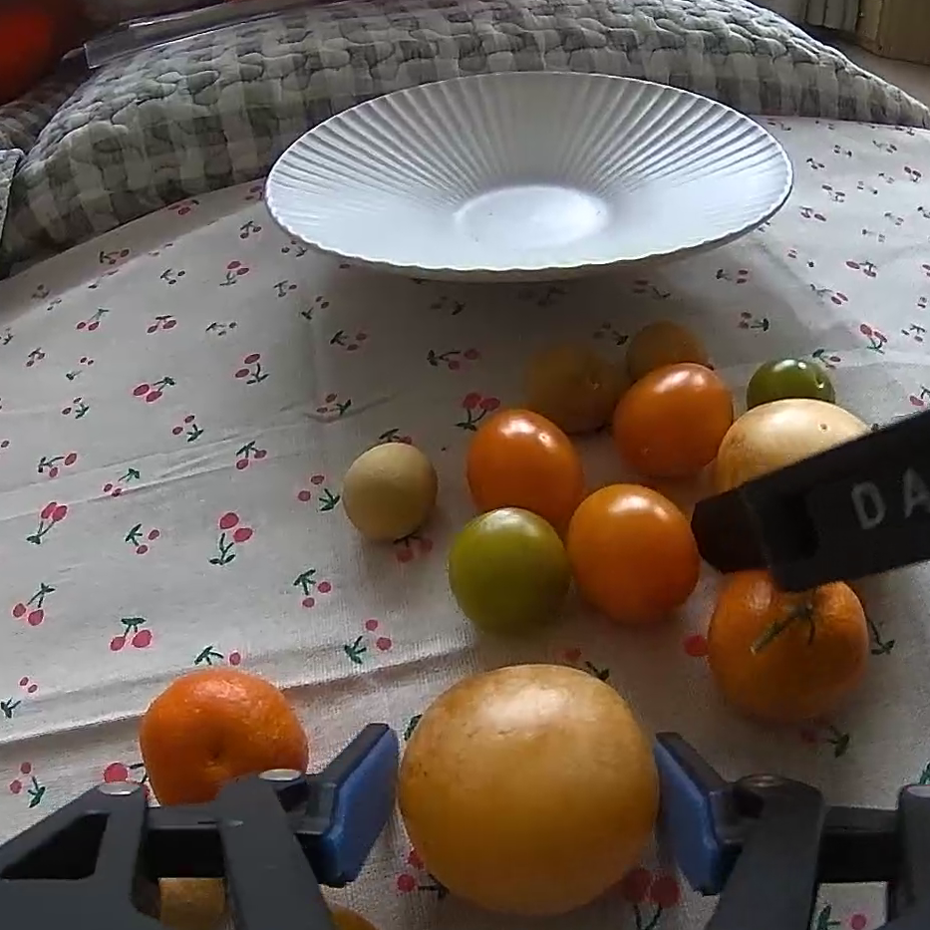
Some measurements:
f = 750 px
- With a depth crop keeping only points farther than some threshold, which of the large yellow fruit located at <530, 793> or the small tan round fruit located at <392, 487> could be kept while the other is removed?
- The small tan round fruit
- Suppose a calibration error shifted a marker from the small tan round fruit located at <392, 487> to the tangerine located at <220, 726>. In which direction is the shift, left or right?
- Left
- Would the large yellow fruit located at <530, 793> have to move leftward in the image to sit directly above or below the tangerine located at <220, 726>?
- Yes
